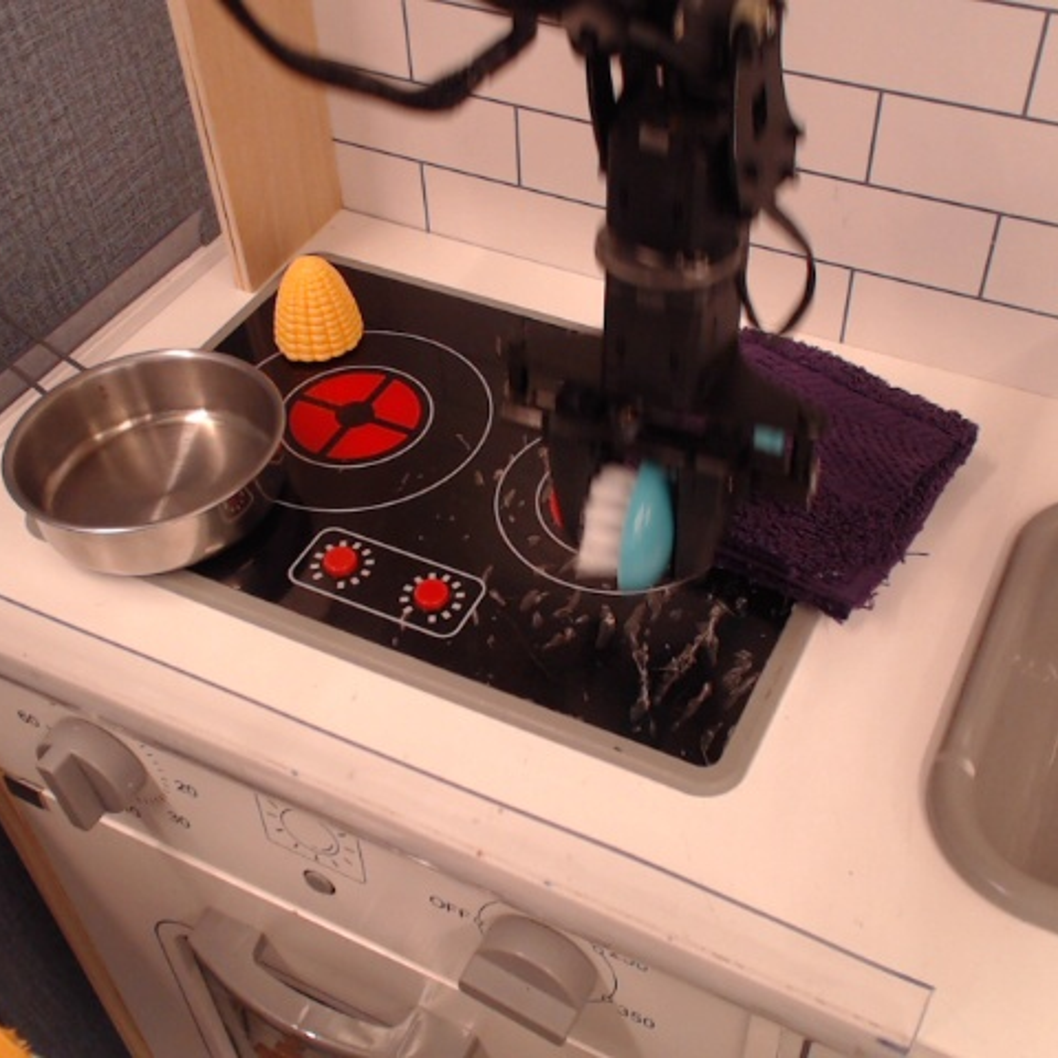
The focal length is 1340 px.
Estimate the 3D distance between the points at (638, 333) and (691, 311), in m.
0.019
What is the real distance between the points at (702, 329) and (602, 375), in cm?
3.6
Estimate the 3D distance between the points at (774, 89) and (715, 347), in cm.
8.1
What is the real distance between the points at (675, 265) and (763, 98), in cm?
4.8
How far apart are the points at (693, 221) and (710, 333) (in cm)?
4.5
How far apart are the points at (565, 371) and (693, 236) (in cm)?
6.7
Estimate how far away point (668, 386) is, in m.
0.382
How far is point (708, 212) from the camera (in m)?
0.346
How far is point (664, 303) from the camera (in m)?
0.365
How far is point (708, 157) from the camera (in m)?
0.333
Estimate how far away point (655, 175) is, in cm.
34.2
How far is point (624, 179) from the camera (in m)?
0.348
